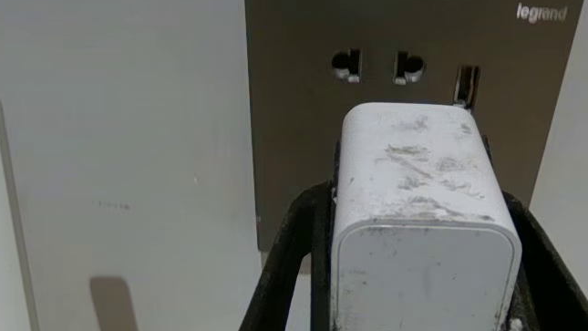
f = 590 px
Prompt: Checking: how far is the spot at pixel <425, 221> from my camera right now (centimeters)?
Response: Roughly 9 cm.

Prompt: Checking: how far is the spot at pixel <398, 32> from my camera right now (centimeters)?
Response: Roughly 16 cm.

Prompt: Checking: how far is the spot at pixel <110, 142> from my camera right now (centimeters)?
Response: Roughly 19 cm.

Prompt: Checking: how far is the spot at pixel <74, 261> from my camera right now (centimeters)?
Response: Roughly 22 cm.

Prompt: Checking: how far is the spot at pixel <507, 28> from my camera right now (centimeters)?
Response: Roughly 15 cm.

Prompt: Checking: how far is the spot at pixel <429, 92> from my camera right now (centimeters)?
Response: Roughly 17 cm.

